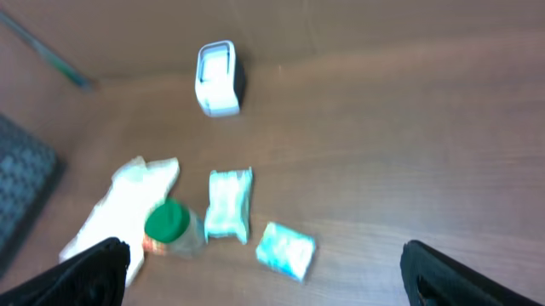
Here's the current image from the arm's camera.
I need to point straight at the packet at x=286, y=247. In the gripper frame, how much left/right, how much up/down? It's 21mm to the right and 204mm down.
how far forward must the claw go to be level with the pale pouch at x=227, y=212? I'd say 287mm.
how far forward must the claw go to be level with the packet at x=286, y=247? I'd say 216mm.
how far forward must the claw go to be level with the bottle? I'd say 240mm.
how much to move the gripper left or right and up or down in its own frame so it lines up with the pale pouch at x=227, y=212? It's 69mm to the left and 199mm down.
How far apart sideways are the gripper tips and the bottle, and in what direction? Roughly 137mm to the left.
